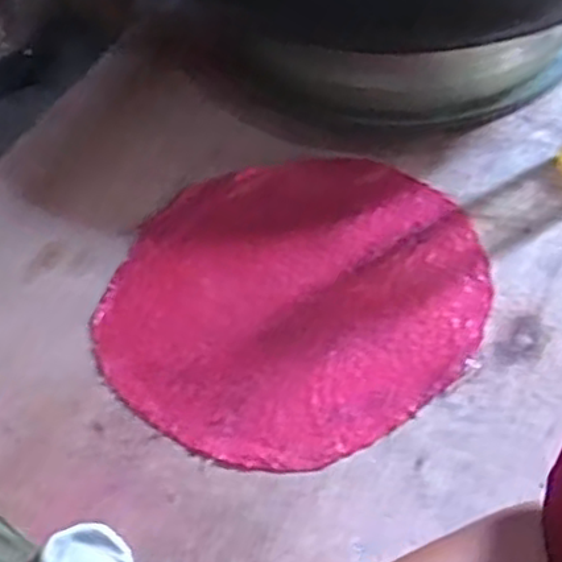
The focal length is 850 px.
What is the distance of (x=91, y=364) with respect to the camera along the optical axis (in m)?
0.711

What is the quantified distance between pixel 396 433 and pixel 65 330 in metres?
0.305

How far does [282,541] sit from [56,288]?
334 mm

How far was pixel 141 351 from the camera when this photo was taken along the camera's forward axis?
72.0 cm

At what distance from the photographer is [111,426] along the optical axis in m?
0.671

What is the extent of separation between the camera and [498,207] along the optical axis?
809mm

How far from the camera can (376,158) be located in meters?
0.864

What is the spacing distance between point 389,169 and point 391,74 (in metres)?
0.092

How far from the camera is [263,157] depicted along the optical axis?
895mm

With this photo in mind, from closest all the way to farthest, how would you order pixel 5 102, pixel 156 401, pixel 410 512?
pixel 410 512 < pixel 156 401 < pixel 5 102

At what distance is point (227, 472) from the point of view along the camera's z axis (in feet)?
2.092

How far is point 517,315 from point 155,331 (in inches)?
12.15

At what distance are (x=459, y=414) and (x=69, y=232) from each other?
16.32 inches

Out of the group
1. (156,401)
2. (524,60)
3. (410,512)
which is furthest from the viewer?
(524,60)

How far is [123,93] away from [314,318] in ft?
1.234

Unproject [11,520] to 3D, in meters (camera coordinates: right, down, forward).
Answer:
(-0.204, 0.180, 0.616)

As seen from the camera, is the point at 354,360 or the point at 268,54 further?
the point at 268,54

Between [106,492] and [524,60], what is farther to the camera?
[524,60]

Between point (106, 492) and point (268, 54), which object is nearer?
point (106, 492)

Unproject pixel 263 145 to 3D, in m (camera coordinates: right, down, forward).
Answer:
(-0.019, -0.139, 0.895)

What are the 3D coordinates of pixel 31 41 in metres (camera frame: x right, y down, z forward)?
(-0.318, -0.302, 1.093)

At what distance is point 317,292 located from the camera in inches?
29.91

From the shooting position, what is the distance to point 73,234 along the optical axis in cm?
83.0
